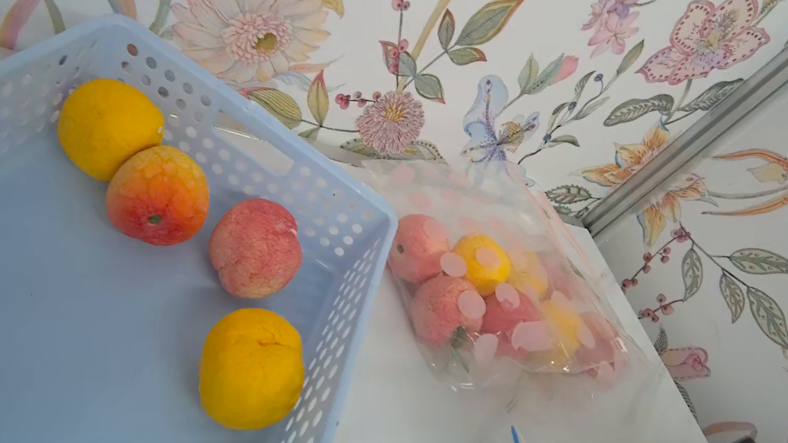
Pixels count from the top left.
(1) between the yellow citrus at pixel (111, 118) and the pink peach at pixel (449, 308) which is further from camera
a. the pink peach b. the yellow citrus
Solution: a. the pink peach
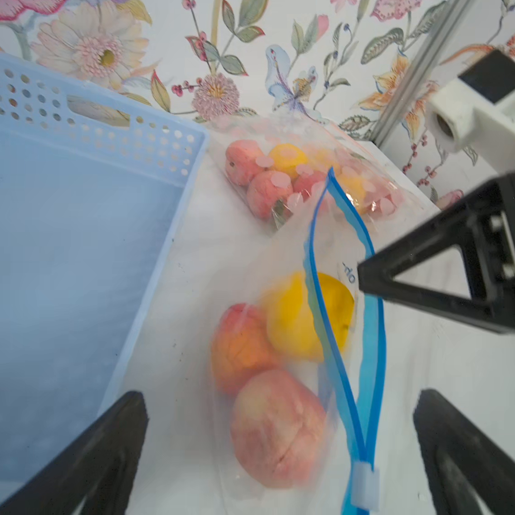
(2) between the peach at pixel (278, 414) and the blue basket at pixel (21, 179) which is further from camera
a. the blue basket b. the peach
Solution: a. the blue basket
